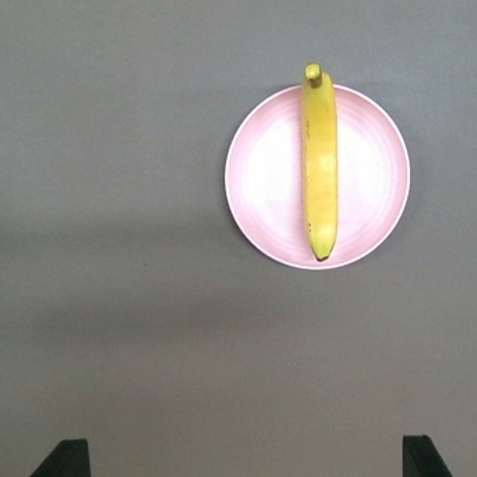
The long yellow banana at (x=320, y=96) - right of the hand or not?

yes

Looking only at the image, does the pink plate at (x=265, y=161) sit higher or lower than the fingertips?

higher

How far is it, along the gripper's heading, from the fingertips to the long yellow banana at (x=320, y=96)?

35.9 cm

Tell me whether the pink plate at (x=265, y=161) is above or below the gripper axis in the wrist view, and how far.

11.1 cm up

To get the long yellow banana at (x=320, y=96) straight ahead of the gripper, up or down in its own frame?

up

